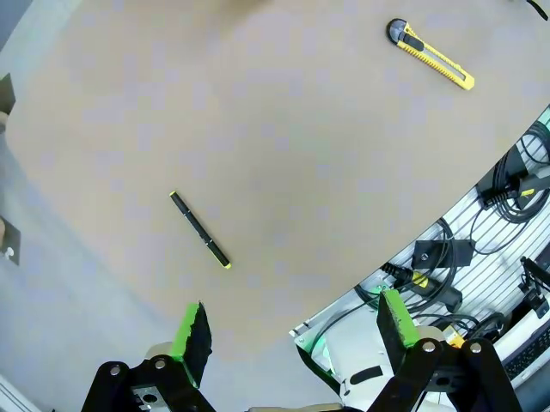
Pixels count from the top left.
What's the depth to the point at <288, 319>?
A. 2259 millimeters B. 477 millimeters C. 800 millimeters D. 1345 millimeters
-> B
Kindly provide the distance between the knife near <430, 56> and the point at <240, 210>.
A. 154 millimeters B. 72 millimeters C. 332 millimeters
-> C
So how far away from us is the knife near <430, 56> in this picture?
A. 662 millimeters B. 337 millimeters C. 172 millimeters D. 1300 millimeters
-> B
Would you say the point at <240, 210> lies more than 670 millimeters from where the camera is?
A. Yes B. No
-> B
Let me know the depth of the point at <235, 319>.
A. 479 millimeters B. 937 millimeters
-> A
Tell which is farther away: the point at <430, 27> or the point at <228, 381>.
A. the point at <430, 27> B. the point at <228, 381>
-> B
